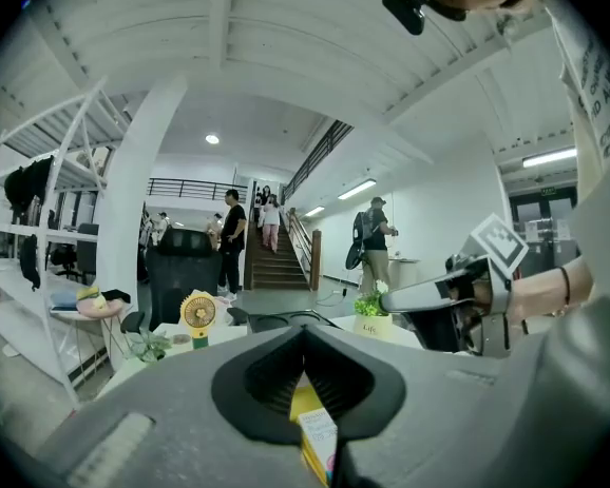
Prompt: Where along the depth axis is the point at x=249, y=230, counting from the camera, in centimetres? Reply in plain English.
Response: Relative to the camera, the point at x=249, y=230 sits at a depth of 295.0 cm.

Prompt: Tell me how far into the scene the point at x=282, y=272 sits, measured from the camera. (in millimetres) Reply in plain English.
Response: Seen from the camera, the point at x=282, y=272 lies at a depth of 3558 mm.

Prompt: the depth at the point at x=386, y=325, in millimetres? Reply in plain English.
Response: The distance from the camera to the point at x=386, y=325 is 434 mm.

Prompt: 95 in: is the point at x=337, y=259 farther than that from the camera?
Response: yes

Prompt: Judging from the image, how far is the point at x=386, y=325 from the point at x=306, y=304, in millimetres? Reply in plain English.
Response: The point at x=306, y=304 lies at a distance from the point at x=386, y=325 of about 2165 mm.

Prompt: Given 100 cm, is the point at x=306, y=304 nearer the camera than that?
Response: no

